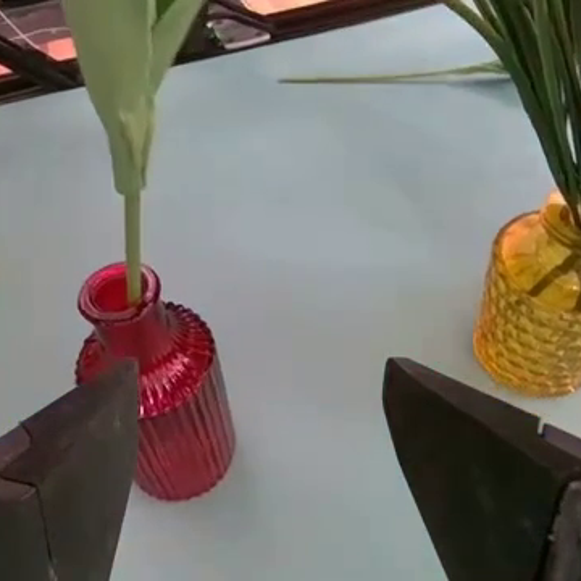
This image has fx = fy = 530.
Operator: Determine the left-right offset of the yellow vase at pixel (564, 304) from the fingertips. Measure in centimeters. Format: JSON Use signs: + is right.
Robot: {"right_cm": 13.5}
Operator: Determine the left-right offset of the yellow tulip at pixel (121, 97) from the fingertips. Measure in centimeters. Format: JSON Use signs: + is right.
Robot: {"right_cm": -3.2}
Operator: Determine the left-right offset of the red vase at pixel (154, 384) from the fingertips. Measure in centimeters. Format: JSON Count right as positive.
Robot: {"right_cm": -3.7}
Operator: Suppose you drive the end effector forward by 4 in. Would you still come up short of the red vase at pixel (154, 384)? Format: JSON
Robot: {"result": false}
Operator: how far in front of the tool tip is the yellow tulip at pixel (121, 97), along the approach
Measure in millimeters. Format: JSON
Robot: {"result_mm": 20}
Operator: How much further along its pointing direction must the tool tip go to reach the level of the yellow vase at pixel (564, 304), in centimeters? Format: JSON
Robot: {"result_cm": 11.2}
